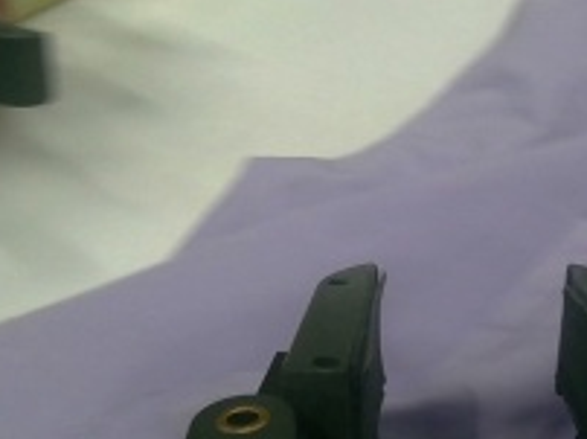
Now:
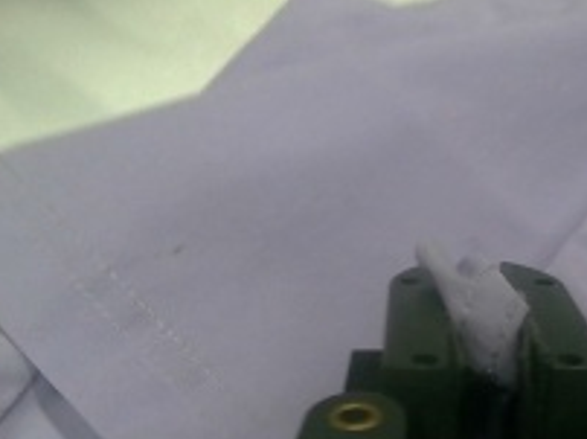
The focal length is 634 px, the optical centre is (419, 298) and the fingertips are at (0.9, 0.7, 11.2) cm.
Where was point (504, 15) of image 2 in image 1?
[422, 163]
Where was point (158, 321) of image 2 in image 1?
out of view
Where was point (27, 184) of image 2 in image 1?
[40, 344]
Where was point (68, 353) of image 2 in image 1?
out of view
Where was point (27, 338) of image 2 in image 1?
out of view
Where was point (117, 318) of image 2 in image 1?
out of view
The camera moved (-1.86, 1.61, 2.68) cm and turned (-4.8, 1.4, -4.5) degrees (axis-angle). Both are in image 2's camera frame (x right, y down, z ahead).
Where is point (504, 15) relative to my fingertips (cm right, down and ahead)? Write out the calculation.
Same point in image 1: (422, 163)
Lens distortion: small
With the camera's turn undone = (422, 163) rotated by (4.8, -1.4, 4.5) degrees = (419, 106)
Shift in y = 106 - 15 = 91 px
Pixels from centre = 106 - 298 = -192 px
Depth = (focal length * move down - pixels from centre * move ahead) / shift = (634 * 1.61 - (-192) * 2.68) / 91 = (1020.74 - (-514.56)) / 91 = 1535.3 / 91 = 16.9 cm
Right of the camera = (x - centre x) * depth / focal length = (504 - 419) * 16.9 / 634 = 2.3 cm
Down from the camera = (y - centre y) * depth / focal length = (15 - 298) * 16.9 / 634 = -7.5 cm
Offset = (right, down, depth) - fingertips = (2.3, -7.5, 16.9) - (0.9, 0.7, 11.2) = (1.4, -8.2, 5.7) cm
Is that point where the fingertips would close? no
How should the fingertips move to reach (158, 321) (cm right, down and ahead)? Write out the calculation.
Same point in image 1: out of view, so can't triangulate
Depth ≈ 11.1 cm
Right of the camera = (x - centre x) * depth / focal length = (158 - 419) * 11.1 / 634 = -4.6 cm
Down from the camera = (y - centre y) * depth / focal length = (321 - 298) * 11.1 / 634 = 0.4 cm
Offset = (right, down, depth) - fingertips = (-4.6, 0.4, 11.1) - (0.9, 0.7, 11.2) = (-5.5, -0.3, -0.1) cm
Is that point where the fingertips would close? no
